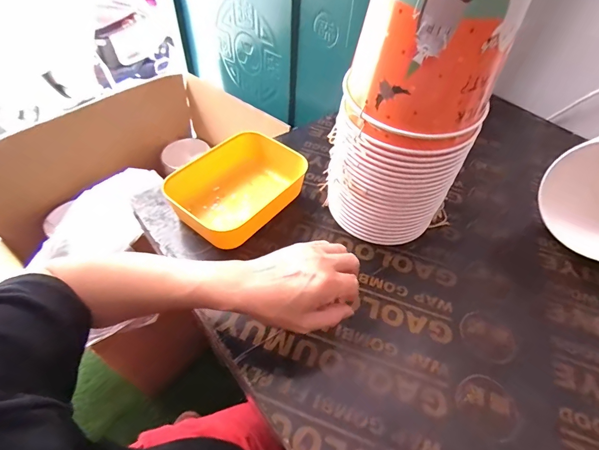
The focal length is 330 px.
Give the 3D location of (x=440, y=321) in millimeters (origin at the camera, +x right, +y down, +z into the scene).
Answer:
(173, 119, 412)

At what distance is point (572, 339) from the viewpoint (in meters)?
0.408

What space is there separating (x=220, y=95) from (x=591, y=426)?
1.226 metres

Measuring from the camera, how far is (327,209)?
1.713 ft

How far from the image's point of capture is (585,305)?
0.438 m

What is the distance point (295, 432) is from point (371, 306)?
0.166 meters

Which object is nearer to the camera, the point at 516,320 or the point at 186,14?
the point at 516,320

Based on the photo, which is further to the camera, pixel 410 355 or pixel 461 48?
pixel 410 355

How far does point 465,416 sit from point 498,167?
43.3cm

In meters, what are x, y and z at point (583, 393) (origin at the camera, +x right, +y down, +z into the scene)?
(0.308, 0.183, 0.365)

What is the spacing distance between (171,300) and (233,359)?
0.343 feet

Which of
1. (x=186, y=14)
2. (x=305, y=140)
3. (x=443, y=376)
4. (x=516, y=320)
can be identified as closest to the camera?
(x=443, y=376)

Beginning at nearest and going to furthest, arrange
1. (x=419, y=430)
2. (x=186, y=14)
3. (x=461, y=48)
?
(x=461, y=48), (x=419, y=430), (x=186, y=14)

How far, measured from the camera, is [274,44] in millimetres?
849

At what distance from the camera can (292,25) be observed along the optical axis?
782mm

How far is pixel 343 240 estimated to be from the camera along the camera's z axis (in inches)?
19.16

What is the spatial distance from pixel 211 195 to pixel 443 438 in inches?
17.28

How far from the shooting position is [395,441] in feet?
1.072

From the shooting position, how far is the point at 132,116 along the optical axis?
3.584 feet

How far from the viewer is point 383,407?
34.4cm

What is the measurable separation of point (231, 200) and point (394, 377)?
1.079ft

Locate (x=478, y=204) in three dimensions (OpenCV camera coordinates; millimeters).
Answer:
(289, -33, 545)

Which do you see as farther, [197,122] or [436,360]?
[197,122]
